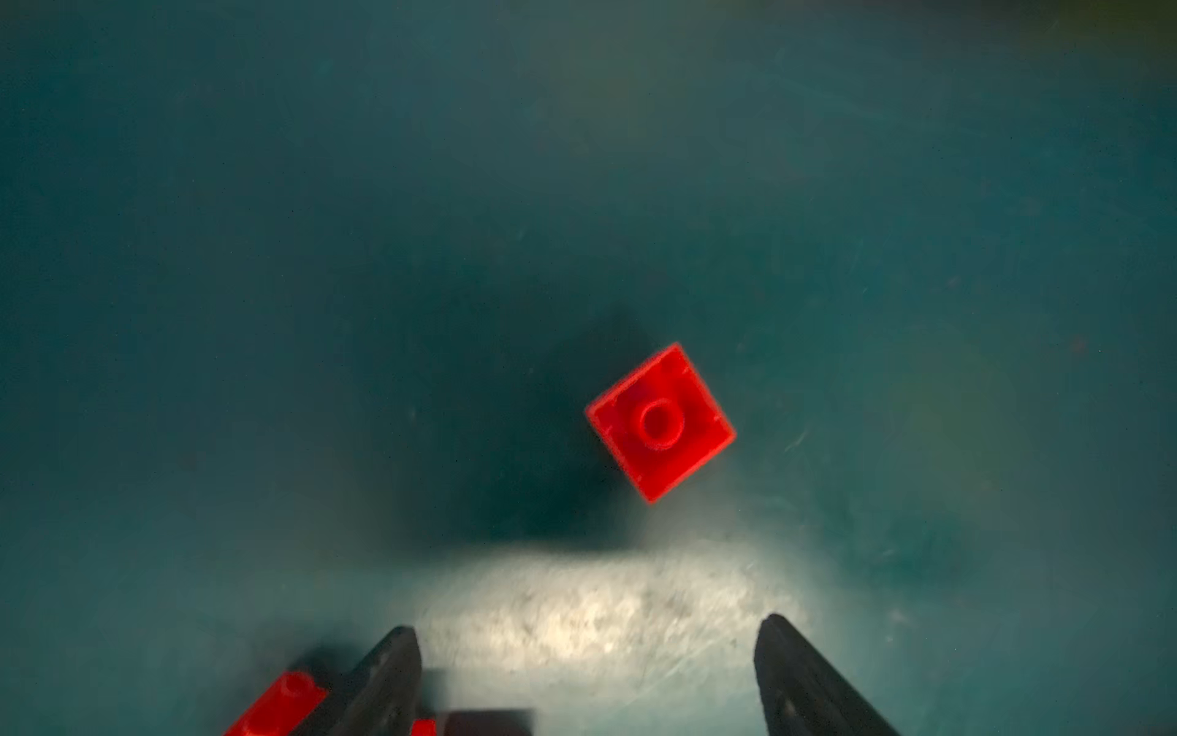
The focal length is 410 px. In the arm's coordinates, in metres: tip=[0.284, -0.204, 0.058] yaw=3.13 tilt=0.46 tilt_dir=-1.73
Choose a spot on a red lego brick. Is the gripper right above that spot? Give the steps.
Red lego brick: at (664, 427)
Going straight down, the gripper lands at: (566, 549)
Offset right in the picture ≈ 0.029 m
Offset up in the picture ≈ 0.041 m
Picture right, in the arm's axes = (cos(yaw), sin(yaw)) = (cos(3.13), sin(3.13)) = (-1.000, 0.012)
Picture up, in the arm's axes = (-sin(yaw), cos(yaw)) = (-0.012, -1.000)
Move = offset right × picture right + offset up × picture up = 0.029 × (-1.000, 0.012) + 0.041 × (-0.012, -1.000) = (-0.029, -0.041) m
New position = tip + move = (0.284, -0.204) + (-0.029, -0.041) = (0.255, -0.245) m
Distance to move = √((-0.029)² + (-0.041)²) = 0.050 m
Lined up (within 0.02 m)? 0.050 ≥ 0.02, so no
